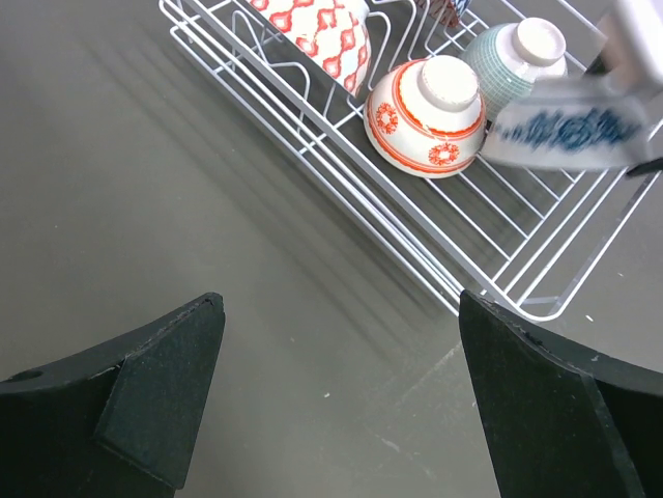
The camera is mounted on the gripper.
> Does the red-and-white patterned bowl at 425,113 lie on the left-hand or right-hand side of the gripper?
Easy: right.
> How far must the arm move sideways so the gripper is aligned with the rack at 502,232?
Estimate: 0.153 meters to the right.
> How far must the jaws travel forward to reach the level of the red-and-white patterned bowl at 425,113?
0.209 meters forward.
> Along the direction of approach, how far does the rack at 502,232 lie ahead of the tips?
0.176 meters.
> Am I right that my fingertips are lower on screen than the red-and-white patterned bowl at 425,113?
Yes.
